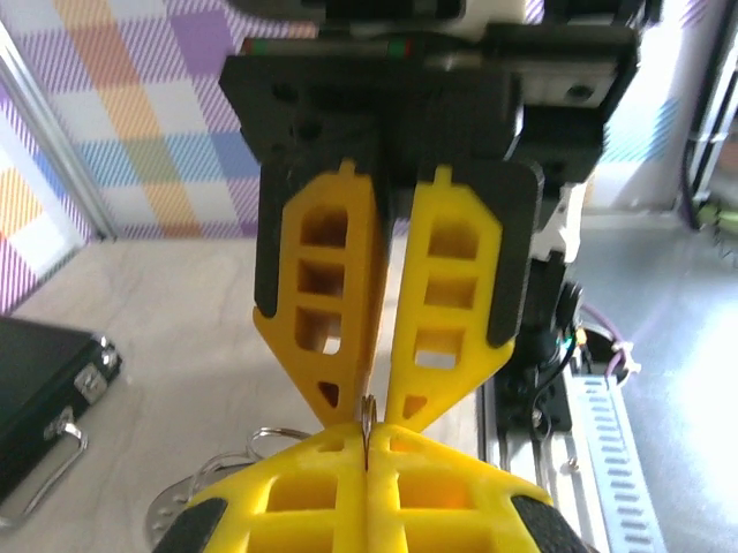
For point (190, 230) versus point (472, 28), the deeper object is point (190, 230).
As the crow flies, point (569, 347) to point (190, 230) is 72.9 cm.
Between point (98, 75) and point (569, 347), the one that comes first in depth is point (569, 347).
From the viewpoint of this photo, point (265, 373) is 53.7 cm away.
A straight line from point (265, 373) to point (135, 429) would be 15.2 cm long.
The depth of point (164, 332) is 61.9 cm.
The z-distance from the camera to point (135, 429) is 49.7 cm.
Going straight from point (164, 332) to point (472, 28) covers 60.9 cm.
